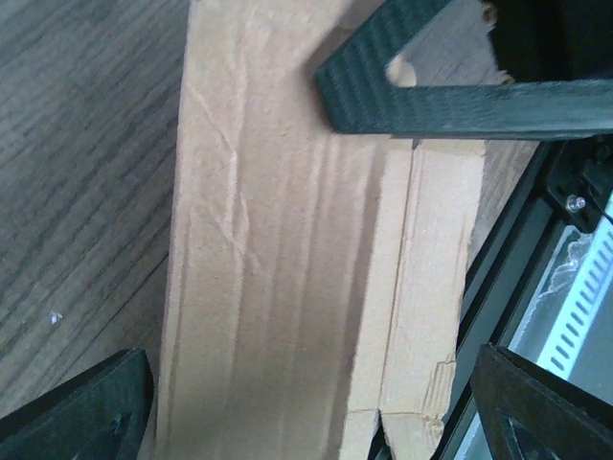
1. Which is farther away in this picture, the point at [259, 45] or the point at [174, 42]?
The point at [174, 42] is more distant.
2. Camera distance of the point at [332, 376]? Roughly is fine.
About 4 inches.
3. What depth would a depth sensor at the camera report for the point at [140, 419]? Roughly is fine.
Depth: 3 inches.
